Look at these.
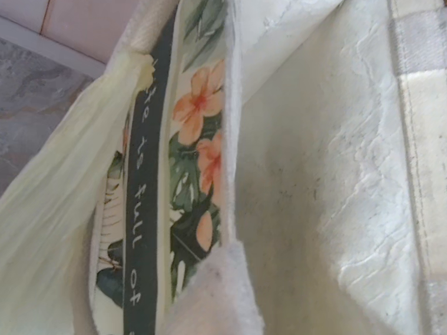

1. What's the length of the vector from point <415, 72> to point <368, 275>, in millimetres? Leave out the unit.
109
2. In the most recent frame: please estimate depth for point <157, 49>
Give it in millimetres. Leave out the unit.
194
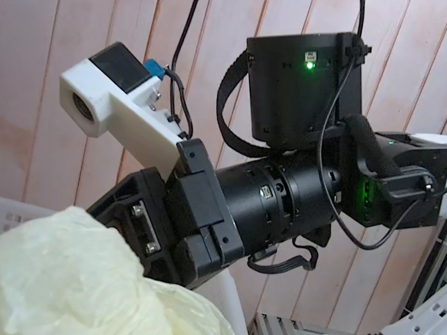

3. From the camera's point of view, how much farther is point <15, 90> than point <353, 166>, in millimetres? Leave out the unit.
337
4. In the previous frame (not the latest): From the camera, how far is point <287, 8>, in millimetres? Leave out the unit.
249
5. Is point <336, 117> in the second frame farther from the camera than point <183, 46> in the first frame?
yep
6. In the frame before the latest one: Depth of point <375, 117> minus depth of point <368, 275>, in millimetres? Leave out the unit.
29
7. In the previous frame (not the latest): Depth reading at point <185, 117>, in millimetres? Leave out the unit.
150
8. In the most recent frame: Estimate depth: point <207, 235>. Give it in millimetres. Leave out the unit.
203
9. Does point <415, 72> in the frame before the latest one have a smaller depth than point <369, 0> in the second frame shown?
yep
